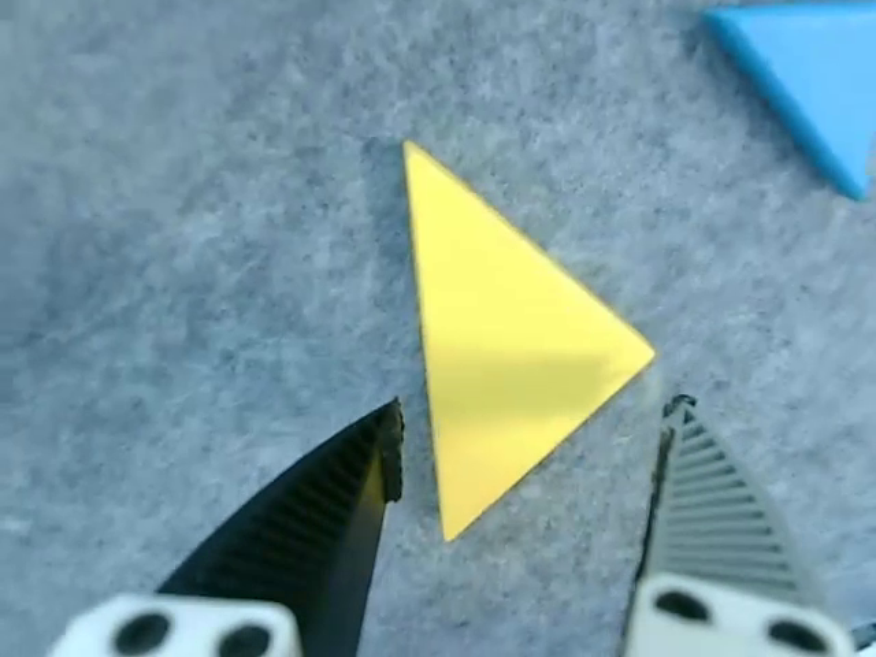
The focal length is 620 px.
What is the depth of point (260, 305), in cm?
12.4
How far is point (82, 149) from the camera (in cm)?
10.7
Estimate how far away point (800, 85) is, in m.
0.105
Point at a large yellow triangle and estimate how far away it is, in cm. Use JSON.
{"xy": [527, 352], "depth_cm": 12.8}
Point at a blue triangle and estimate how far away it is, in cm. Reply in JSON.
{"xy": [808, 55], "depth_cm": 10.2}
